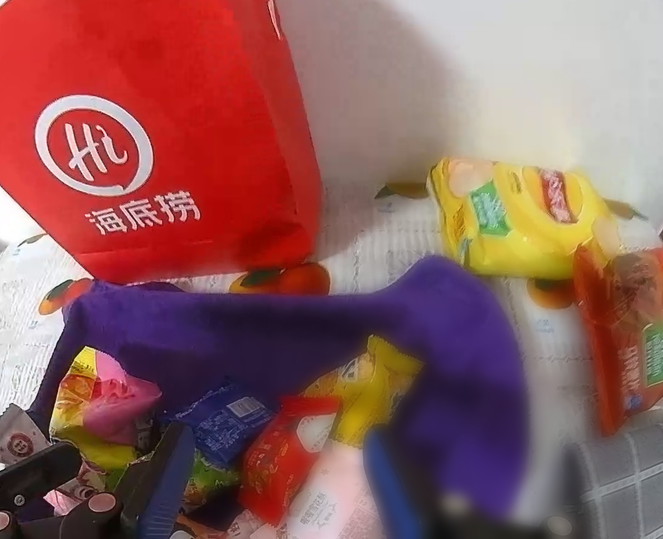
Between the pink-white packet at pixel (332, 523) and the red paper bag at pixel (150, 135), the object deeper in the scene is the red paper bag.
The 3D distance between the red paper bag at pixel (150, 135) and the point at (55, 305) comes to twenty-six centimetres.
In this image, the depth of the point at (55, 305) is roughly thirty-two centimetres.
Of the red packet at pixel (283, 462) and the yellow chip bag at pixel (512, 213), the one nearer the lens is the red packet.
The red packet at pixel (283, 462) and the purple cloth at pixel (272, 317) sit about ten centimetres from each other.
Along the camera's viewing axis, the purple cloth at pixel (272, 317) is twenty-four centimetres out.
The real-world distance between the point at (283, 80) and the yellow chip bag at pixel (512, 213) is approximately eighteen centimetres.
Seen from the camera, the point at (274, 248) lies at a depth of twenty-eight centimetres.
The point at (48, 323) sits thirty centimetres from the camera.
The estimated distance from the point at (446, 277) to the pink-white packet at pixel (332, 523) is sixteen centimetres.
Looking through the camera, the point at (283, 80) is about twenty-two centimetres away.
